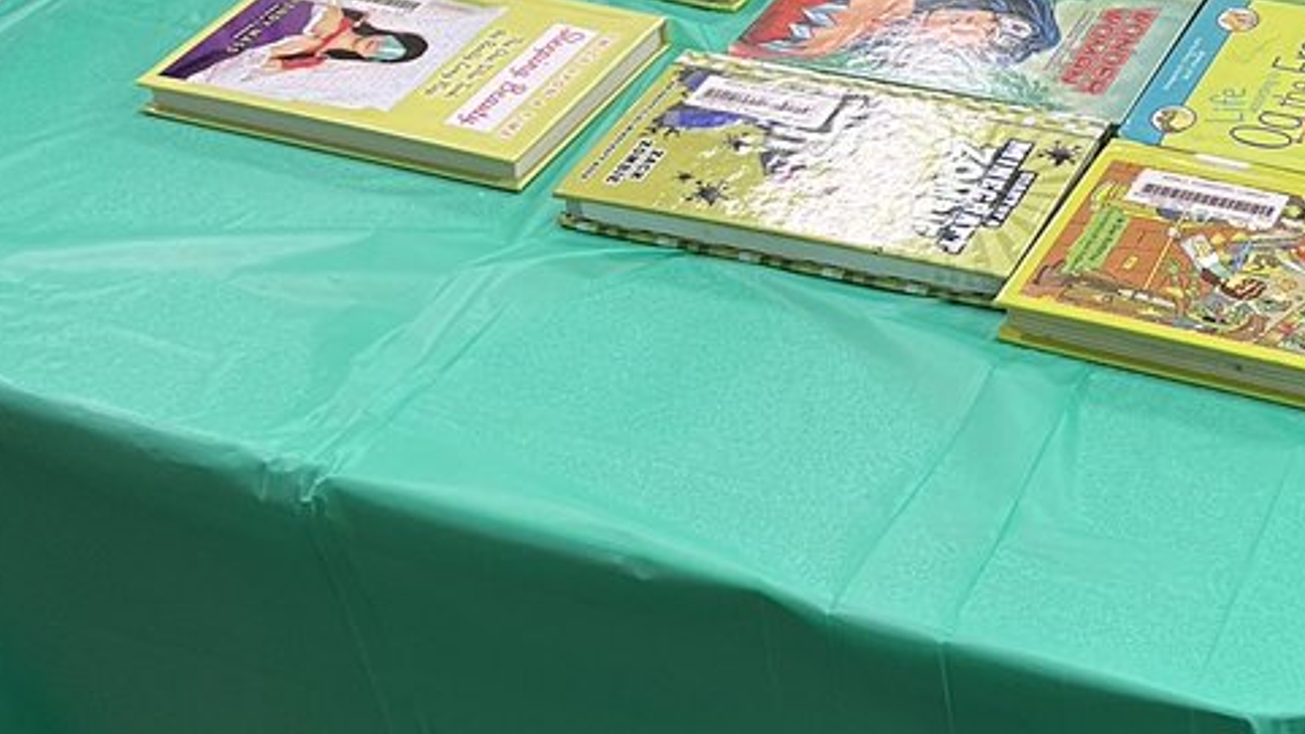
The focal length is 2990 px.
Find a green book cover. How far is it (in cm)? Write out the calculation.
Pixel: (832, 177)
Edges: (578, 163), (1065, 190)
Span in pixels = sqrt((1065 - 578)**2 + (190 - 163)**2) = 488 px
Physical span ~ 20.6 cm
Depth = focal length * physical span / span in pixels = 2990 * 20.6 / 488 = 126.2 cm
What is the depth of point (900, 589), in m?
1.084
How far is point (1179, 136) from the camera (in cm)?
127.7
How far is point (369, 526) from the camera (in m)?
1.133
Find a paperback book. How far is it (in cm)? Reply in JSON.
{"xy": [1284, 293], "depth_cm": 119.1}
